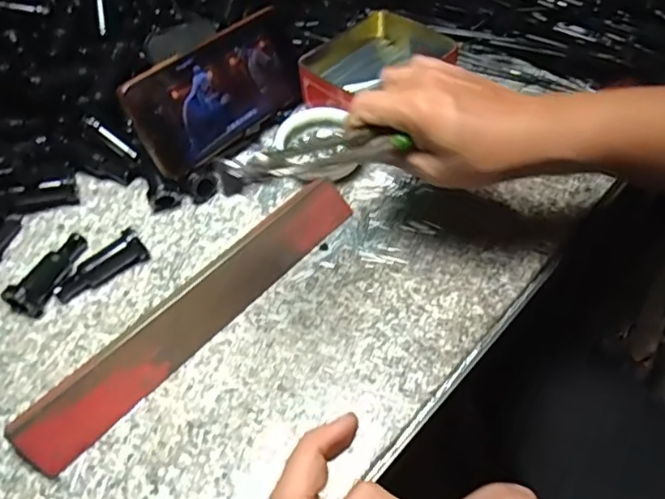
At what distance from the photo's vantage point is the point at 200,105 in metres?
0.468

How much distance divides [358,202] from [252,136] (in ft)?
0.394

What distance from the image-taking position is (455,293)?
39.9 centimetres

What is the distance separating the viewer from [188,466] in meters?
0.343

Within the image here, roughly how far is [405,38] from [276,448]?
40.8 cm

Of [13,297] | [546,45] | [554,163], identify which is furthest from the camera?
[546,45]

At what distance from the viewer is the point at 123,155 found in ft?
1.610

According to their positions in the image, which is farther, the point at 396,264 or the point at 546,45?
the point at 546,45

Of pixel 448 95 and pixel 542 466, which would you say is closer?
pixel 448 95

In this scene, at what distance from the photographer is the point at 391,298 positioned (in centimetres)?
40.3

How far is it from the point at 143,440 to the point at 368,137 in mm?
230

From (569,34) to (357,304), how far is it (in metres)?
0.367

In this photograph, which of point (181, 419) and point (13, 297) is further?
point (13, 297)

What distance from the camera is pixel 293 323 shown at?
0.397m

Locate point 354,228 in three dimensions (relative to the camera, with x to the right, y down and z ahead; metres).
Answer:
(0.019, -0.016, 0.446)

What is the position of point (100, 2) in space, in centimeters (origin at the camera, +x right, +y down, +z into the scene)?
(-19.4, -21.1, 51.2)

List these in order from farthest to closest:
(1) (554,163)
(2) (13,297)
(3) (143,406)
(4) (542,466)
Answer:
(4) (542,466) > (2) (13,297) > (3) (143,406) > (1) (554,163)

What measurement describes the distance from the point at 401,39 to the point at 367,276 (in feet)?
0.910

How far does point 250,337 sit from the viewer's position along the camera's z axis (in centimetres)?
39.4

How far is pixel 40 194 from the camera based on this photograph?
0.478 meters

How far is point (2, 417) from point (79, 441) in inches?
2.27

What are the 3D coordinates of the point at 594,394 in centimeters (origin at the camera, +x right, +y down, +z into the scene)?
(23.3, 12.9, 47.6)

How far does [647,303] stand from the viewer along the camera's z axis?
89.4cm
